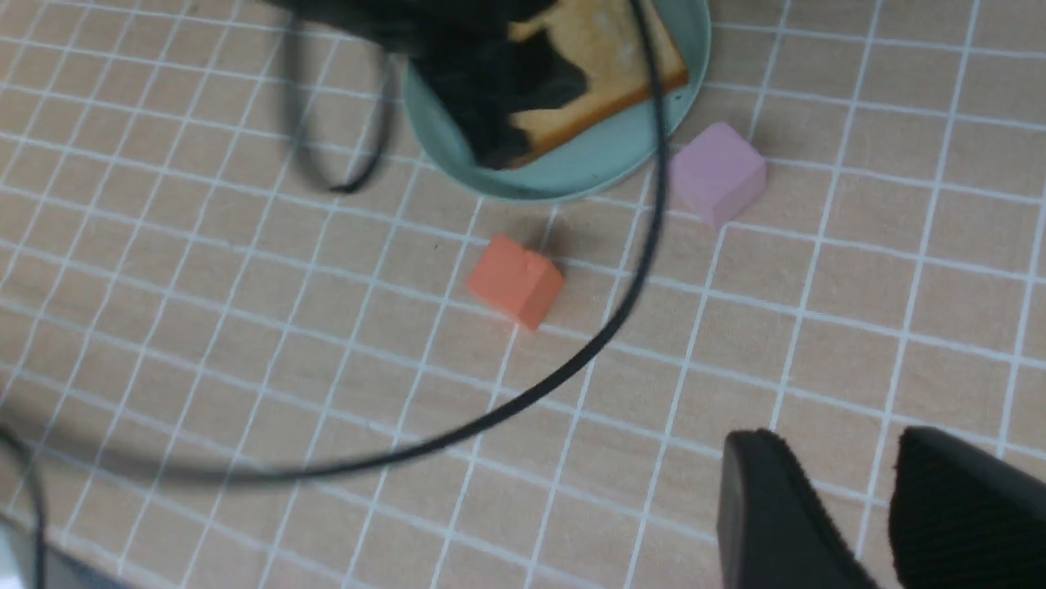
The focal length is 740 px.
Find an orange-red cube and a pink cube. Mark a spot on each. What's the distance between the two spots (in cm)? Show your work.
Orange-red cube: at (517, 279), depth ~ 39.3 cm
Pink cube: at (717, 166), depth ~ 37.7 cm
Gap across the image ~ 11.6 cm
Depth gap = 39.3 - 37.7 = 1.6 cm
Straight-line distance = sqrt(gap across the image**2 + depth gap**2) = sqrt(11.6**2 + 1.6**2) = 11.7 cm
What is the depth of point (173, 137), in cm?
54.6
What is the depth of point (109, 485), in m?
0.475
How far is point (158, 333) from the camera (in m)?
0.497
